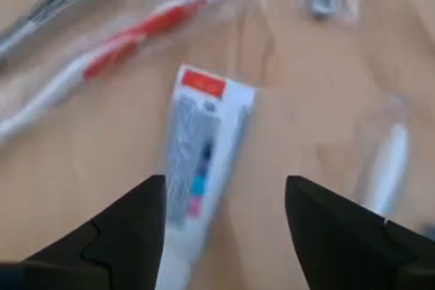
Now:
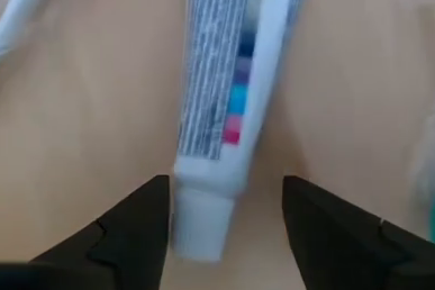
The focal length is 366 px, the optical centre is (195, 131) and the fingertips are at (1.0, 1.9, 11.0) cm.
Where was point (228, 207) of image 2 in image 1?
[187, 270]
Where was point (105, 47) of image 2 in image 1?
[99, 138]
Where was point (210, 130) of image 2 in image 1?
[178, 205]
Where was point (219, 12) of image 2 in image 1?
[190, 131]
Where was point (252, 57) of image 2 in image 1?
[210, 160]
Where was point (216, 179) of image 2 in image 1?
[181, 239]
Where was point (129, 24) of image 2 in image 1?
[120, 126]
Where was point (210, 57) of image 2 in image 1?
[182, 157]
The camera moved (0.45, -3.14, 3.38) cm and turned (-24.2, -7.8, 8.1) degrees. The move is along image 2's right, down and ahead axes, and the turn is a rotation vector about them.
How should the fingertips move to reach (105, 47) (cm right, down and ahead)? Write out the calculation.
Match in image 1: (99, 138)
Lens distortion: small
Corrected for the turn = (99, 138) rotated by (24.2, 7.8, -8.1) degrees = (137, -12)
Disparity in y = -12 - 47 = -59 px
Pixels from centre = -12 - 131 = -143 px
Depth = (focal length · move down - pixels from centre · move ahead) / disparity = (366 · (-3.14) - (-143) · 3.38) / (-59) = (-1149.24 - (-483.34)) / (-59) = -665.9 / (-59) = 11.3 cm
Right of the camera = (x - centre x) · depth / focal length = (105 - 195) · 11.3 / 366 = -2.8 cm
Down from the camera = (y - centre y) · depth / focal length = (47 - 131) · 11.3 / 366 = -2.6 cm
From the fingertips = (right, down, depth) - fingertips = (-2.8, -2.6, 11.3) - (1.0, 1.9, 11.0) = (-3.8, -4.5, 0.3) cm
If I closed now, would that point be between the fingertips? no
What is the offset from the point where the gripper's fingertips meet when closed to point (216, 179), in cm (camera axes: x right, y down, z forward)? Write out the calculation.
Match in image 1: (181, 239)
Lens distortion: small
Corrected for the turn = (181, 239) rotated by (24.2, 7.8, -8.1) degrees = (235, 79)
Disparity in y = 79 - 179 = -100 px
Pixels from centre = 79 - 131 = -52 px
Depth = (focal length · move down - pixels from centre · move ahead) / disparity = (366 · (-3.14) - (-52) · 3.38) / (-100) = (-1149.24 - (-175.76)) / (-100) = -973.48 / (-100) = 9.7 cm
Right of the camera = (x - centre x) · depth / focal length = (216 - 195) · 9.7 / 366 = 0.6 cm
Down from the camera = (y - centre y) · depth / focal length = (179 - 131) · 9.7 / 366 = 1.3 cm
From the fingertips = (right, down, depth) - fingertips = (0.6, 1.3, 9.7) - (1.0, 1.9, 11.0) = (-0.4, -0.6, -1.3) cm
If I closed now, would that point be between the fingertips? maybe
